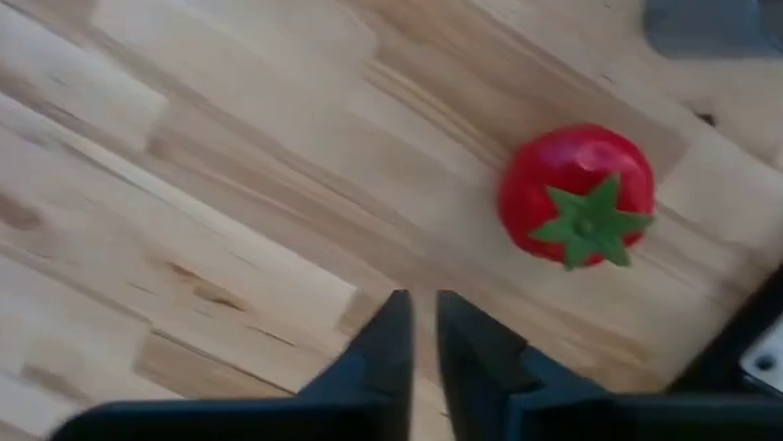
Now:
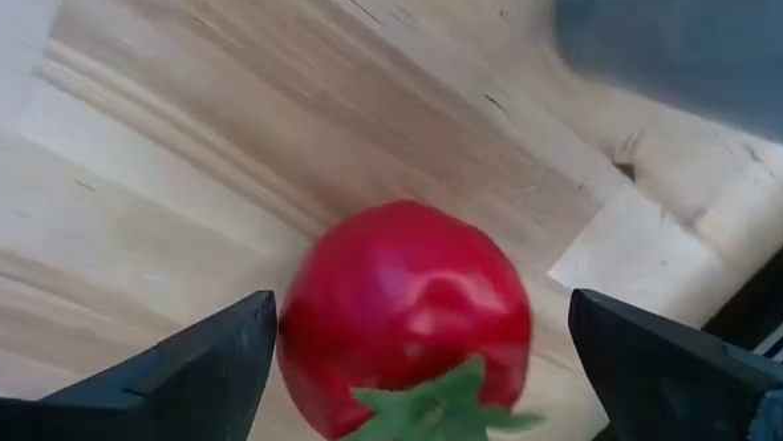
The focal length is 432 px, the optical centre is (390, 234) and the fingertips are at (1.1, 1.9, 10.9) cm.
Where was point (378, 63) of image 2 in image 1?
[533, 57]
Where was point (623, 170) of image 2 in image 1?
[704, 119]
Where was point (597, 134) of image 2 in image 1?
[682, 96]
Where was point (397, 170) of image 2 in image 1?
[545, 121]
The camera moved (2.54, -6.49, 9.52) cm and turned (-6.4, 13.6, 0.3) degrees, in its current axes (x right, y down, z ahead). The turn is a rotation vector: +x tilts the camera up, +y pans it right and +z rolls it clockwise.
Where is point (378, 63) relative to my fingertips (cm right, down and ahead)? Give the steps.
In image 1: (533, 57)
Lens distortion: small
Corrected for the turn = (533, 57) rotated by (6.4, -13.6, -0.3) degrees = (429, 8)
Parallax in y = 8 - 63 = -55 px
Pixels from centre = 8 - 234 = -226 px
Depth = (focal length · move down - pixels from centre · move ahead) / parallax = (432 · (-6.49) - (-226) · 9.52) / (-55) = (-2803.68 - (-2151.52)) / (-55) = -652.16 / (-55) = 11.9 cm
Right of the camera = (x - centre x) · depth / focal length = (378 - 390) · 11.9 / 432 = -0.3 cm
Down from the camera = (y - centre y) · depth / focal length = (63 - 234) · 11.9 / 432 = -4.7 cm
Offset = (right, down, depth) - fingertips = (-0.3, -4.7, 11.9) - (1.1, 1.9, 10.9) = (-1.4, -6.6, 1.0) cm
If I closed now, would that point be between the fingertips? no
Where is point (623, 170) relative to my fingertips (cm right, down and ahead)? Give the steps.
In image 1: (704, 119)
Lens distortion: small
Corrected for the turn = (704, 119) rotated by (6.4, -13.6, -0.3) degrees = (575, 83)
Parallax in y = 83 - 170 = -87 px
Pixels from centre = 83 - 234 = -151 px
Depth = (focal length · move down - pixels from centre · move ahead) / parallax = (432 · (-6.49) - (-151) · 9.52) / (-87) = (-2803.68 - (-1437.52)) / (-87) = -1366.16 / (-87) = 15.7 cm
Right of the camera = (x - centre x) · depth / focal length = (623 - 390) · 15.7 / 432 = 8.5 cm
Down from the camera = (y - centre y) · depth / focal length = (170 - 234) · 15.7 / 432 = -2.3 cm
Offset = (right, down, depth) - fingertips = (8.5, -2.3, 15.7) - (1.1, 1.9, 10.9) = (7.4, -4.2, 4.8) cm
If I closed now, would that point be between the fingertips? no
